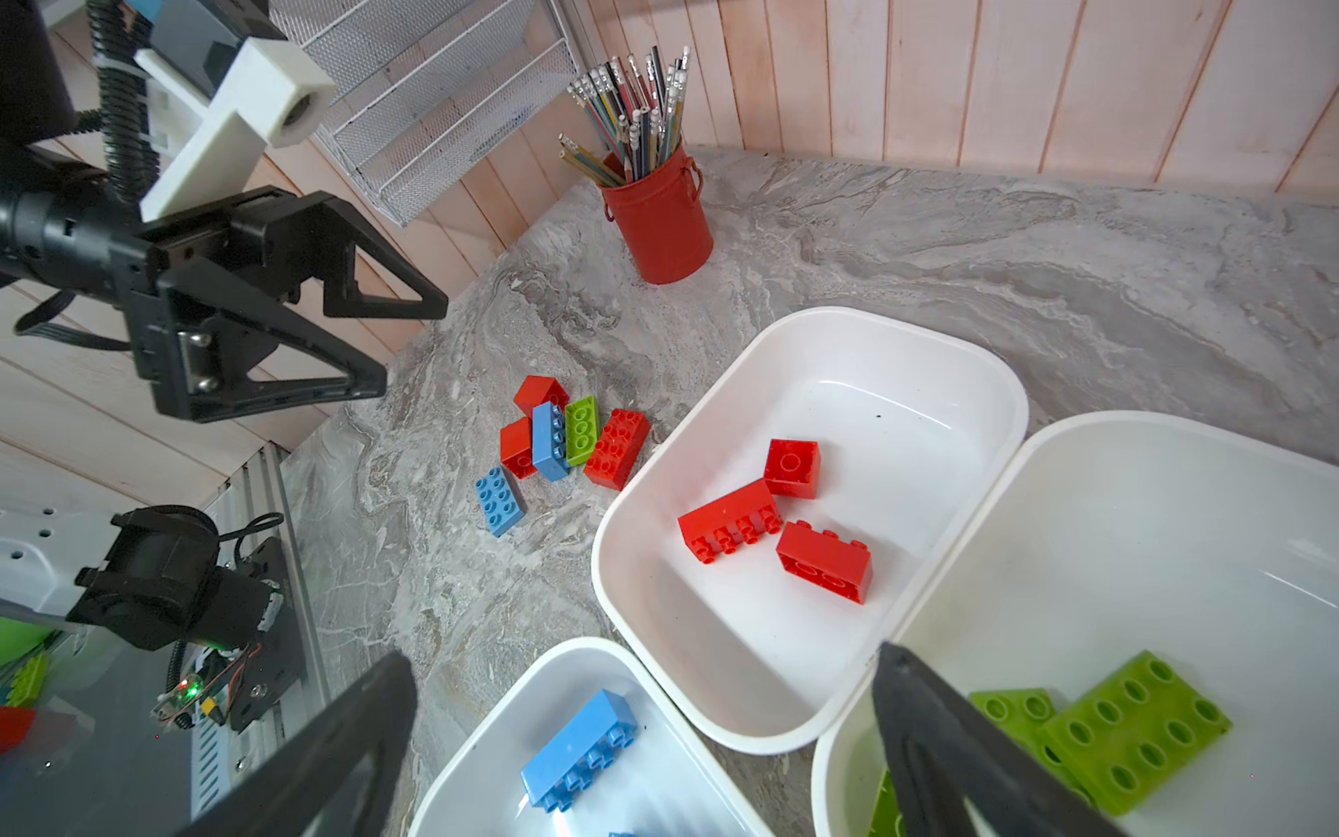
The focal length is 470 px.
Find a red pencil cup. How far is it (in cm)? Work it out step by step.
Location: (653, 207)
Edge pixels: (644, 177), (696, 270)
Size in pixels = sqrt((696 - 644)^2 + (270 - 177)^2) = 107 px
True size: about 11.0 cm
Distance = focal length * true size / size in pixels = 470 * 11.0 / 107 = 48.3 cm
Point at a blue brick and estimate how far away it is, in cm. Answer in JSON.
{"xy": [597, 734], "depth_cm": 26.6}
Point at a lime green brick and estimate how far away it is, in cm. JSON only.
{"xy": [1141, 725], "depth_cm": 19.5}
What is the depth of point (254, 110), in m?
0.181
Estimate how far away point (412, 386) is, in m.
0.626
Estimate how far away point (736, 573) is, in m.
0.315
